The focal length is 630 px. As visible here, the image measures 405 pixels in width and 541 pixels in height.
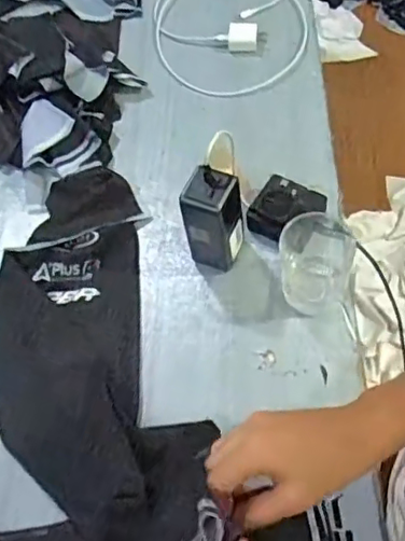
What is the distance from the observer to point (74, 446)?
658 mm

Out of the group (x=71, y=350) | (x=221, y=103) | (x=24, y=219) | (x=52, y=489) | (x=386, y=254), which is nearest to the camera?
(x=52, y=489)

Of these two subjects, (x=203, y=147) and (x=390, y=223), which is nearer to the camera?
(x=203, y=147)

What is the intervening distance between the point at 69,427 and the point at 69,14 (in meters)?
0.663

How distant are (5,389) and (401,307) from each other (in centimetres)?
97.6

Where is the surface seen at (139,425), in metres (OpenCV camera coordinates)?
(-0.063, 0.157, 0.667)

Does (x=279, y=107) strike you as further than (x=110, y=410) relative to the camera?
Yes

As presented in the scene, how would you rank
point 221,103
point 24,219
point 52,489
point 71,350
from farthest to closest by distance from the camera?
point 221,103 > point 24,219 > point 71,350 > point 52,489

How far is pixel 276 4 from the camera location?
96.1 centimetres

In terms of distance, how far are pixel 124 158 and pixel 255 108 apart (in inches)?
8.21

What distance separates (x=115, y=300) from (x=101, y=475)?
198 mm

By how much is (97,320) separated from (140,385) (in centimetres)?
9.6

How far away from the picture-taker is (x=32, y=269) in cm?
76.7

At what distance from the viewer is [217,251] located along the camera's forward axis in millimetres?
723

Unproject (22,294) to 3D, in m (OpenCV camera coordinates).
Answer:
(-0.210, 0.027, 0.758)

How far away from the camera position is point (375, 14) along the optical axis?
6.447 ft

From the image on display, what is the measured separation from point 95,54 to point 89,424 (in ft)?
1.680

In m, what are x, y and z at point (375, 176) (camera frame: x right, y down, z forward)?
(0.514, -0.280, 1.820)

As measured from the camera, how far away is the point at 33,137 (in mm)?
856

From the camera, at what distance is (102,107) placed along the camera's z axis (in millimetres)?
869

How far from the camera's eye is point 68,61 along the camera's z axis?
0.860 meters

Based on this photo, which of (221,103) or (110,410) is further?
(221,103)

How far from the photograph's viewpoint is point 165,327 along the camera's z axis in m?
0.728
